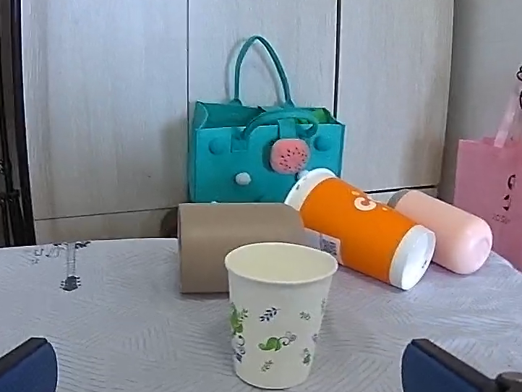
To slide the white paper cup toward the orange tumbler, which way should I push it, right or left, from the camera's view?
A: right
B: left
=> A
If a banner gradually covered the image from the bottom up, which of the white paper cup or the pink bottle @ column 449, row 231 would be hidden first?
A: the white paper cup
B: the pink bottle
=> A
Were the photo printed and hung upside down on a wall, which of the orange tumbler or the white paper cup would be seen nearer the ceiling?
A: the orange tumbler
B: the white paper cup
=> B
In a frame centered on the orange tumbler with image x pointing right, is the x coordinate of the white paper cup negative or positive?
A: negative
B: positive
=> A
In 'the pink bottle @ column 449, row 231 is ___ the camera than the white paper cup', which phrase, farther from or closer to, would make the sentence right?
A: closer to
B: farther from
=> B
